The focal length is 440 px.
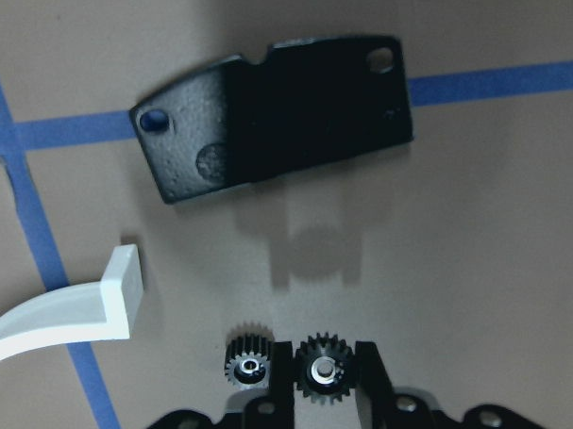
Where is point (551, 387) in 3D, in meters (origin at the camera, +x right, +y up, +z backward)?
(0.128, -0.084, -0.210)

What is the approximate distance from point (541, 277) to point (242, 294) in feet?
0.414

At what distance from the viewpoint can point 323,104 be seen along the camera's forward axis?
0.140m

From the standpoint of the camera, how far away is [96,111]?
147 mm

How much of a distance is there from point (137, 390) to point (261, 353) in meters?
0.063

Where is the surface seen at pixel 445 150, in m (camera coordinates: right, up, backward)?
(0.058, 0.024, -0.160)

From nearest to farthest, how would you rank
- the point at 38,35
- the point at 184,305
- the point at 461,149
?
the point at 38,35
the point at 461,149
the point at 184,305

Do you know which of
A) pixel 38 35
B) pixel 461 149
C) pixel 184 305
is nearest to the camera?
pixel 38 35

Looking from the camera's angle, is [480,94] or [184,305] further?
[184,305]

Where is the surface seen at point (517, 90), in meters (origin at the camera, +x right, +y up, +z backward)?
(0.081, 0.044, -0.152)

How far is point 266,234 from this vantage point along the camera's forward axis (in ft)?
0.555

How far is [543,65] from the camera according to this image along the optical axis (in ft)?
0.490

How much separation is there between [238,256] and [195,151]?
0.159 ft

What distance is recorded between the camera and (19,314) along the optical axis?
169 mm

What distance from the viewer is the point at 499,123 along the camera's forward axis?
0.157 metres

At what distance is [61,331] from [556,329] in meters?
0.205

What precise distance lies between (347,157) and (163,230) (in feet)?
0.243

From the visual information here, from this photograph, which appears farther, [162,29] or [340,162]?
[340,162]

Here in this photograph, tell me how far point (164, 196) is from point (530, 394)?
0.195 metres

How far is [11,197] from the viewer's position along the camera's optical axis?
0.518 ft

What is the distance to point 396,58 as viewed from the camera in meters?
0.137

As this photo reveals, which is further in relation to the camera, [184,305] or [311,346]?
[184,305]

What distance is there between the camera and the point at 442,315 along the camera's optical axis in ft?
0.621
